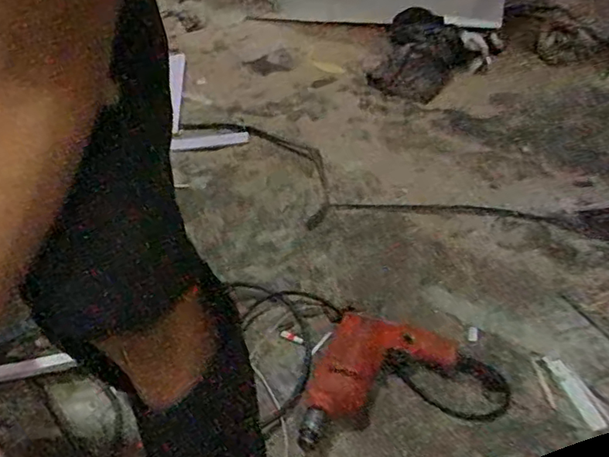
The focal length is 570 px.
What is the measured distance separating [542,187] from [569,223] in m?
0.087

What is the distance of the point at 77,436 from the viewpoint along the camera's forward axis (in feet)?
2.460

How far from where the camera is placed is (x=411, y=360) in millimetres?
846

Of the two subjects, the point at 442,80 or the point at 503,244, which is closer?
the point at 503,244

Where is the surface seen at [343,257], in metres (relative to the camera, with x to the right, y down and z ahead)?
(0.068, 0.051, 1.002)

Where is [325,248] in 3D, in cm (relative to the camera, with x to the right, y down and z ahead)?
(3.7, 3.5, 102.1)

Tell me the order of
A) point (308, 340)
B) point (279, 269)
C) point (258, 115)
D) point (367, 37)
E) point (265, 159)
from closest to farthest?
point (308, 340), point (279, 269), point (265, 159), point (258, 115), point (367, 37)

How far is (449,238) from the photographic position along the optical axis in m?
1.070

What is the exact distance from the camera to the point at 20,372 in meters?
0.807

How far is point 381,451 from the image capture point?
758 millimetres

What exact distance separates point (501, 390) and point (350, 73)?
2.706 feet

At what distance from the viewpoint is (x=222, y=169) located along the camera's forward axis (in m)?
1.172

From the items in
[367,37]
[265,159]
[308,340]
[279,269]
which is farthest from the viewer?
[367,37]

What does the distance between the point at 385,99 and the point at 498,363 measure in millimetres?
719

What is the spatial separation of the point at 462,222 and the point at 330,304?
0.314 meters

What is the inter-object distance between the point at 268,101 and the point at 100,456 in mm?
865

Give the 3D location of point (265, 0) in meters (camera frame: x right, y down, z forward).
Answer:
(-0.110, -0.645, 1.607)

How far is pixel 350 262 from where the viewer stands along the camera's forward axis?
3.254ft

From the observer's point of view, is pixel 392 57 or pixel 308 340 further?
pixel 392 57

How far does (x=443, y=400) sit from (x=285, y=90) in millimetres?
822

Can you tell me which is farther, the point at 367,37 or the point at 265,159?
the point at 367,37

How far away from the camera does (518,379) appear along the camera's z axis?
83.8 centimetres

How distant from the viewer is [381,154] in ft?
4.478
